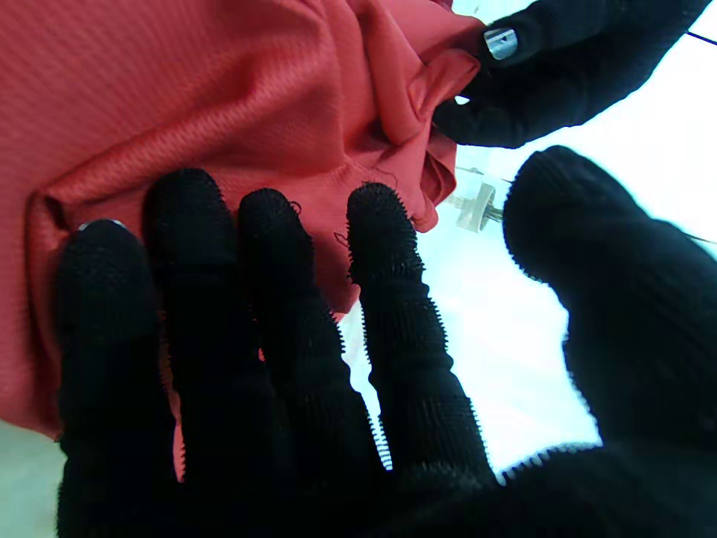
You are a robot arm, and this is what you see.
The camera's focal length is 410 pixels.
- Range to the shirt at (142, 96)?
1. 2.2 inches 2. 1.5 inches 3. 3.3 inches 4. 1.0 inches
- 3
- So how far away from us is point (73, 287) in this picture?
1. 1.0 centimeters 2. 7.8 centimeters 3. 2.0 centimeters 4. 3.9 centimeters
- 2
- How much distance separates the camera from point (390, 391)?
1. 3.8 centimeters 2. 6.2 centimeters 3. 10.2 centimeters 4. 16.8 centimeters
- 3
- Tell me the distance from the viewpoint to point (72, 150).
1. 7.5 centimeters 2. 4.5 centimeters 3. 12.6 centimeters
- 1
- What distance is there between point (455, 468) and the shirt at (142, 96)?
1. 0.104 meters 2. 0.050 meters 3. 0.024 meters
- 1
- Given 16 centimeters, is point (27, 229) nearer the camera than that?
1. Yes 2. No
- 1
